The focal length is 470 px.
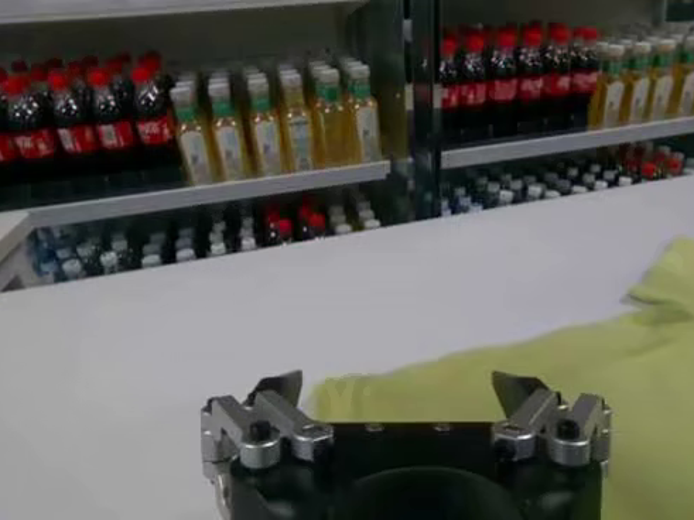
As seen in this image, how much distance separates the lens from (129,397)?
336mm

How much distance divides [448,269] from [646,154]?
130.1 cm

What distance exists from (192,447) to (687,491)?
0.28 meters

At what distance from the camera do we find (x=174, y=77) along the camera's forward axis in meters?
1.14

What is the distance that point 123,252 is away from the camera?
1.06m

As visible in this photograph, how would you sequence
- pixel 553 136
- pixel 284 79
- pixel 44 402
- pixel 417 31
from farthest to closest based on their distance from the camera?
pixel 553 136, pixel 284 79, pixel 417 31, pixel 44 402

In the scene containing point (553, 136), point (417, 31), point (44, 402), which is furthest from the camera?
point (553, 136)

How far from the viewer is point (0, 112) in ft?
2.90

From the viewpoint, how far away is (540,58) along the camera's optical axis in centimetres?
104.3

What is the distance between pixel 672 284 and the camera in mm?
391

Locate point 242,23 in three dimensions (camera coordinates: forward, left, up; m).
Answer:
(1.155, 0.253, 0.576)

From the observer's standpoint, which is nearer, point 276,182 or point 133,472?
point 133,472

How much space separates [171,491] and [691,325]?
384 millimetres

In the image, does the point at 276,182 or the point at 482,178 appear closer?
the point at 276,182

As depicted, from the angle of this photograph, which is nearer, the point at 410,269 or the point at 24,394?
the point at 24,394

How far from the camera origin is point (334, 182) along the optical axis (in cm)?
103.3

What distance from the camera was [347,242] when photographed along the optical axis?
1.723ft

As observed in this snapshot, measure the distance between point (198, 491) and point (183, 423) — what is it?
57 mm

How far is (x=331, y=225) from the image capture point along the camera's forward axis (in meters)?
1.16

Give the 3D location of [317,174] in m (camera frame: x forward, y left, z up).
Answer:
(1.010, 0.062, 0.183)

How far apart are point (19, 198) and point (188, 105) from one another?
376mm

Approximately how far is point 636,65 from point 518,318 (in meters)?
1.04

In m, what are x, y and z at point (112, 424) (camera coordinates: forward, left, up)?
(0.315, 0.156, -0.109)
